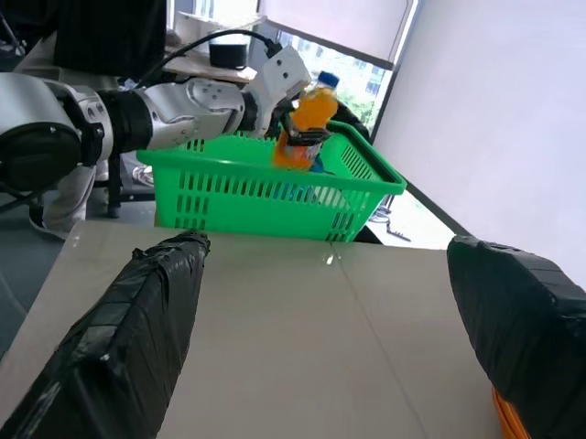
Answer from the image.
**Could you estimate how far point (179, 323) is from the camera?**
About 78 mm.

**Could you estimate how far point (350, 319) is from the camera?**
About 447 mm.

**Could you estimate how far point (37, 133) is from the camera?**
About 253 mm.

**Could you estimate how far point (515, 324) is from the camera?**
About 71 mm.

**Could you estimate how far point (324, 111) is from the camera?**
About 480 mm.

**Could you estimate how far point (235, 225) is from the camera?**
About 536 mm.

